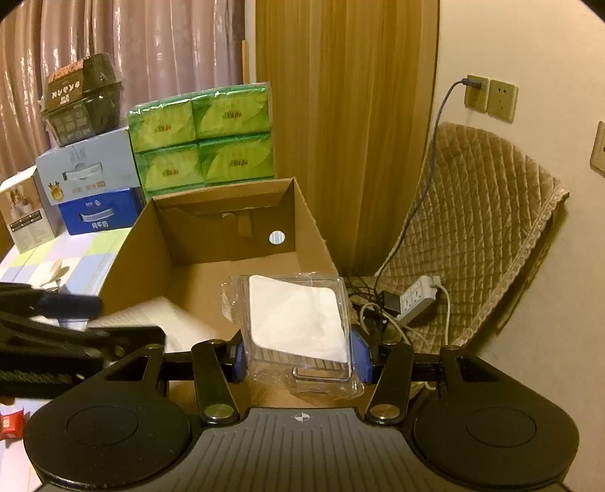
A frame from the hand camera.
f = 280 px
Tell me how far into the scene point (327, 285) sits, measured from the camera. A rough figure will do.
Maybe 15 centimetres.
Pick the nearer of point (400, 370) and point (333, 21).
Point (400, 370), I think.
Camera distance of point (258, 373)? A rough figure will do.
Approximately 11 centimetres.
